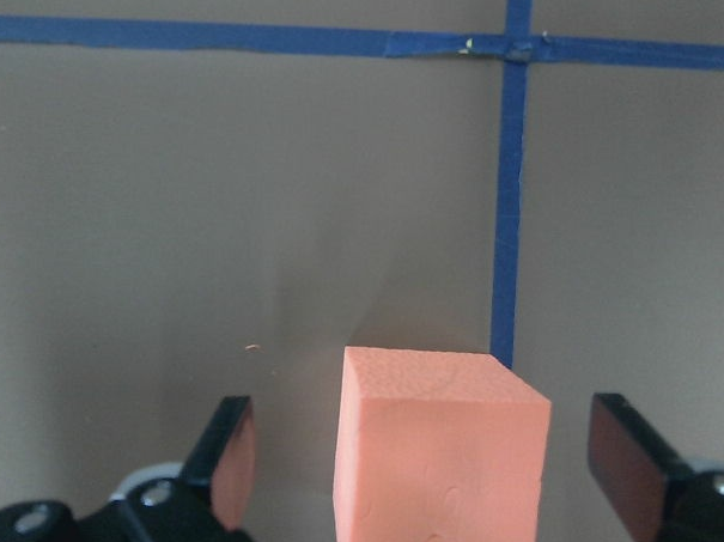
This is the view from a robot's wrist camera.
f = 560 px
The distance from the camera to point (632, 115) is 0.22 meters.
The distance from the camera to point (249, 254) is 0.21 meters.
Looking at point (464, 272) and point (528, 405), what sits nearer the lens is point (528, 405).
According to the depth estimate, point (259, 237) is 0.21 meters from the camera.
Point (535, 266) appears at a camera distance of 0.22 meters.
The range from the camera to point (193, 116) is 0.20 meters.
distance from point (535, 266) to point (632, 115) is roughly 0.07 meters
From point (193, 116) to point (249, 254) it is 0.05 meters.
